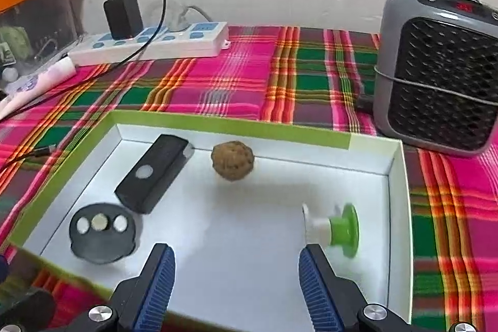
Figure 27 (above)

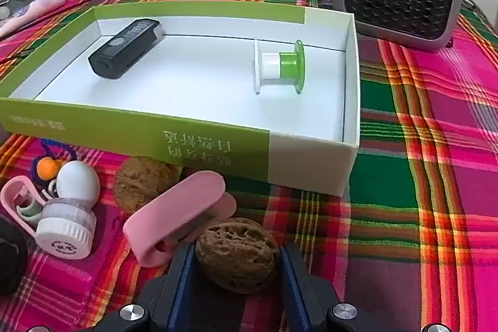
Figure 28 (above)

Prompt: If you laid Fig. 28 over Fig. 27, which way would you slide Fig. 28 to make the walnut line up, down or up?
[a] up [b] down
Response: [a] up

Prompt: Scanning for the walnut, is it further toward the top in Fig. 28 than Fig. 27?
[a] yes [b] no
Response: [b] no

